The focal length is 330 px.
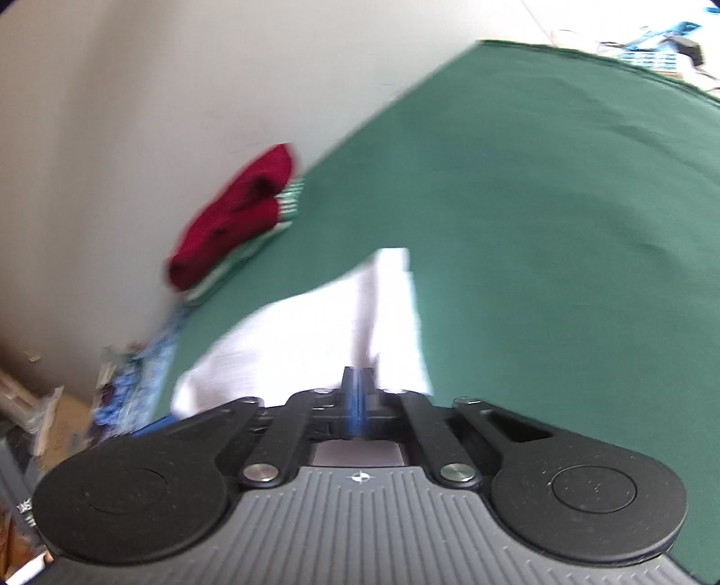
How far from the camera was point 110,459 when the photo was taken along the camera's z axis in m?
0.050

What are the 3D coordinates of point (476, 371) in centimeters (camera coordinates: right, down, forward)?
(5.5, 3.7, 15.4)

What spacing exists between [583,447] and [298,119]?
608mm

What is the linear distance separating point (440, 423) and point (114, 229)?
0.907 m

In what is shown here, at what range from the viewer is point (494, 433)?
68mm

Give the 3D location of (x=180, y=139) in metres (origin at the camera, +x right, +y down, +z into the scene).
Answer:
(-0.363, -0.310, 0.540)

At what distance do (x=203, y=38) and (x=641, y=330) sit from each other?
68.4cm

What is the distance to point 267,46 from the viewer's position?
1.409ft

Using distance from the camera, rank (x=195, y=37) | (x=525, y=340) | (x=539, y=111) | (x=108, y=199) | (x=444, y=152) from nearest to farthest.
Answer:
(x=525, y=340)
(x=539, y=111)
(x=444, y=152)
(x=195, y=37)
(x=108, y=199)

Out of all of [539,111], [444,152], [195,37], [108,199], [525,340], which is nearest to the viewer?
[525,340]

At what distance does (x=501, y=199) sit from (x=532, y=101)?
139 millimetres

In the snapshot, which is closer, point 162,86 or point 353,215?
point 353,215

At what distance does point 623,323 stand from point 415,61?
52.2 centimetres

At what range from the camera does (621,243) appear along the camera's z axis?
13.0cm

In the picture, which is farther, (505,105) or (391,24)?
(391,24)

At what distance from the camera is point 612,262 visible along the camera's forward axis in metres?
0.130

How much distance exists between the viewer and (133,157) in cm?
55.2

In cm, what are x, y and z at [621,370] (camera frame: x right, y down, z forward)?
(10.4, 3.0, 10.4)

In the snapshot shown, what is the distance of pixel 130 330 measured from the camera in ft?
3.030

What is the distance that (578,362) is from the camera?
12.0 centimetres

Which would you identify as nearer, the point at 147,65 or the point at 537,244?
the point at 537,244

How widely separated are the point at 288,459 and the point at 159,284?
3.000 feet

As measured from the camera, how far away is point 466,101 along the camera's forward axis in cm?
33.3
